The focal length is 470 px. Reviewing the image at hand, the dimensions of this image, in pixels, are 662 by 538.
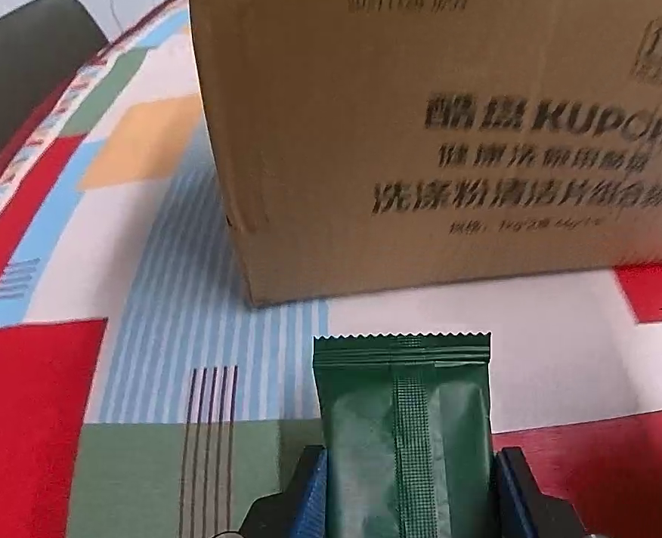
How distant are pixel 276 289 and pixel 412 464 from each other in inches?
4.02

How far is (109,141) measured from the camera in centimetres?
33.2

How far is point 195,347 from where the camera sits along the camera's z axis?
192mm

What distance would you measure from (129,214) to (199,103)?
0.141m

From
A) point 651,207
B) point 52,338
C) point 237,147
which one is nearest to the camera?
point 237,147

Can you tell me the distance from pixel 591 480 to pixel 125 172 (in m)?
0.320

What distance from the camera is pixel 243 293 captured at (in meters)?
0.211

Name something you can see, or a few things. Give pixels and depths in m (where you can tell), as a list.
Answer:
- patterned tablecloth [1,416]
- dark chair [17,60]
- tall cardboard box [469,106]: 0.137 m
- dark green snack packet [406,468]: 0.109 m

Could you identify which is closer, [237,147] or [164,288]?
[237,147]

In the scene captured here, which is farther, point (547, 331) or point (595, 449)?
point (547, 331)

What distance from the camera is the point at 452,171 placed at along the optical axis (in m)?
0.156

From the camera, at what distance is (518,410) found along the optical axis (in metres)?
0.160

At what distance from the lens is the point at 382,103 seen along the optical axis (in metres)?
0.135

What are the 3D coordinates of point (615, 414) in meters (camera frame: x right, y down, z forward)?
(0.113, 0.056, 0.154)

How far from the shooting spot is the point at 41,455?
0.159 meters

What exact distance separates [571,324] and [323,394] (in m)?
0.124

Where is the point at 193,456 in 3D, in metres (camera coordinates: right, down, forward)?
(-0.053, 0.067, 0.157)

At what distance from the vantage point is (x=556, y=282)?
0.669 ft
